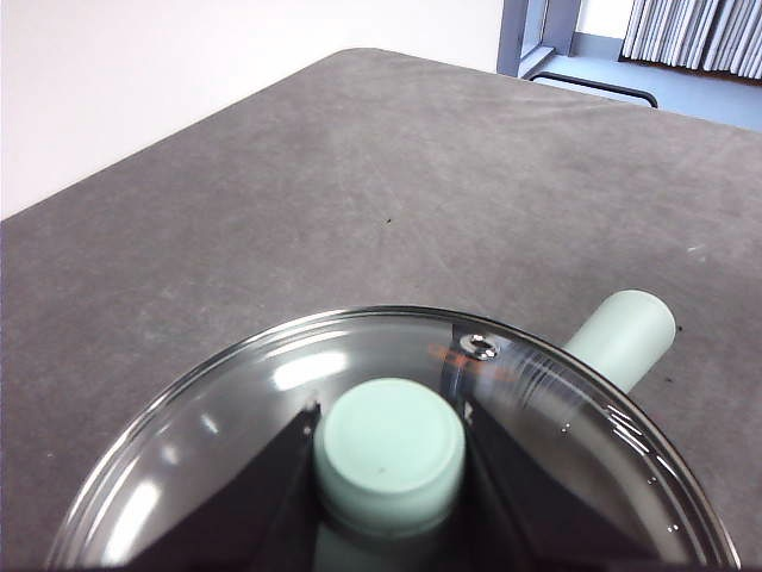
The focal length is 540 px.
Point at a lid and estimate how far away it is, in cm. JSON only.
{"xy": [218, 416], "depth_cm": 16.2}
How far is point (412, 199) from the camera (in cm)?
51.2
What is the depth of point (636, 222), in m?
0.485
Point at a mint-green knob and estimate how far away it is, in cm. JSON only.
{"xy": [389, 441], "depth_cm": 10.5}
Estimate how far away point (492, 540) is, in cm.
8.2
